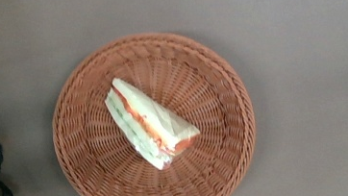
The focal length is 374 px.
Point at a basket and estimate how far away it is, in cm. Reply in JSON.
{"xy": [91, 168], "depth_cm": 59.1}
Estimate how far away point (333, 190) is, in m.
0.614
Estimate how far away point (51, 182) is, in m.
0.623
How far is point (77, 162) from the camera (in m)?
0.573
